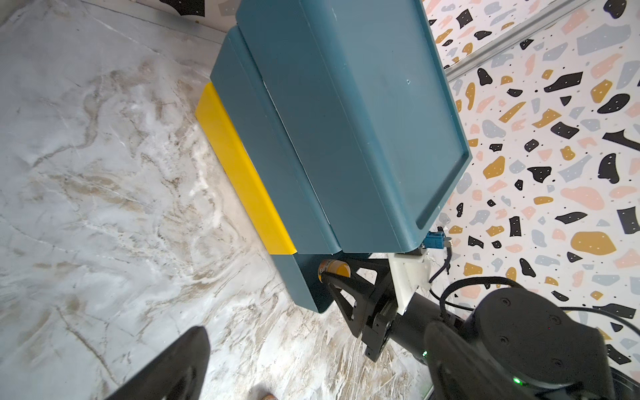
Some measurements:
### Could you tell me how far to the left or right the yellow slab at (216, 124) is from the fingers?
left: 11.3 cm

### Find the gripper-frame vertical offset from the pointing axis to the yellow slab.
up: 5.4 cm

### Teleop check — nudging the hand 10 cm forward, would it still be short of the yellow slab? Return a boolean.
true

